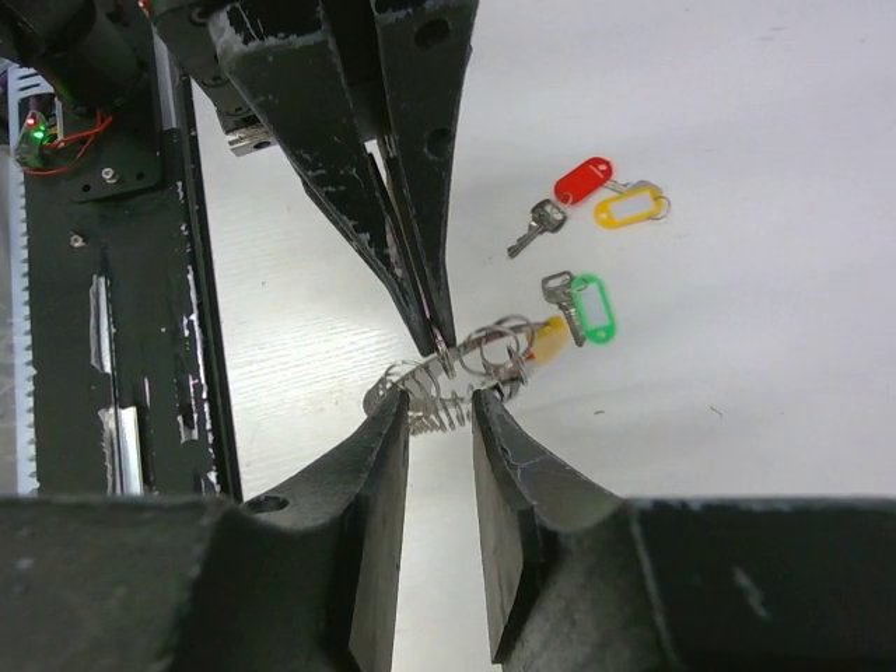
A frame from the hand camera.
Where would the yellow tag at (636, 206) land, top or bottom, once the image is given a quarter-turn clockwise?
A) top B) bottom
B

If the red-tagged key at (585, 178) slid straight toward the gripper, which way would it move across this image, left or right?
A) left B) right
A

